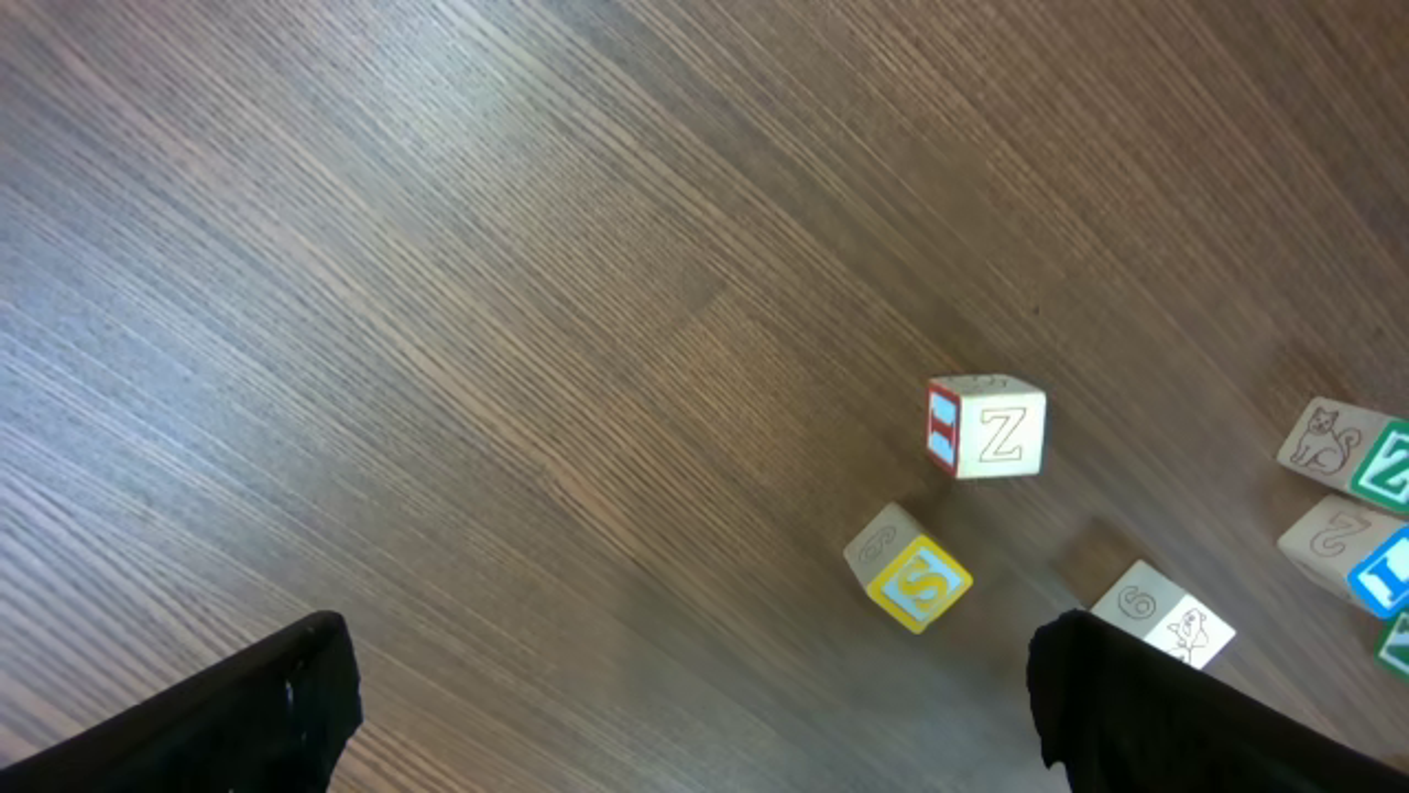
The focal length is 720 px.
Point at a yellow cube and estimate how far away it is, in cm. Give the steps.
Location: (912, 576)
Opposite edges: (864, 529), (943, 609)
Apparent size = sqrt((943 - 864)^2 + (609 - 529)^2) = 112 px
Real size ≈ 4.0 cm
Depth = focal length * real size / apparent size = 720 * 4.0 / 112 = 25.7 cm
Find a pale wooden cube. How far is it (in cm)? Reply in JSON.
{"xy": [1148, 604], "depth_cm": 27.7}
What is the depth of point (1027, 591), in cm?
29.5
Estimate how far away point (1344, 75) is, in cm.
25.6
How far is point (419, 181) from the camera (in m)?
0.24
